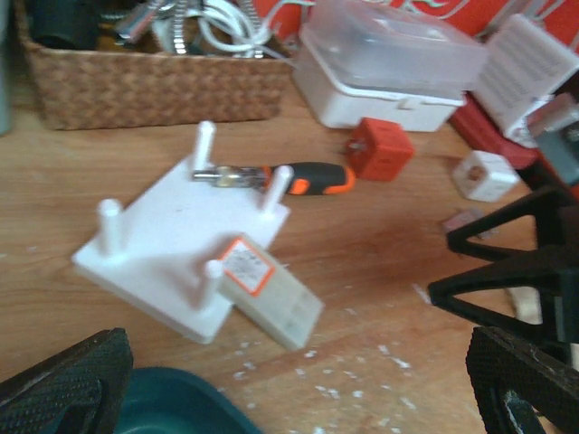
Please tell me the depth of point (x=440, y=112) as seen from the camera. Answer in meters. Return JSON.

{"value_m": 0.577}

Given point (x=264, y=391) and point (x=544, y=136), return the one closer to the camera. Return JSON.

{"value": "point (x=544, y=136)"}

In this picture, how far from the camera is the orange label located at (x=246, y=264)? Answer in meters. Return JSON.

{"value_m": 0.285}

distance from camera to point (x=22, y=325)? Answer in meters. Return JSON.

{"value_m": 0.235}

Measure the straight-line distance from point (x=380, y=20) to the orange label located at (x=246, y=264). Answer in meters. Return JSON.

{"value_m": 0.392}

Point (x=278, y=335) is how far from the camera? Answer in meters. Return JSON.

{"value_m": 0.284}

Estimate the camera's range to point (x=63, y=300). Answer in meters. Return JSON.

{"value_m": 0.254}

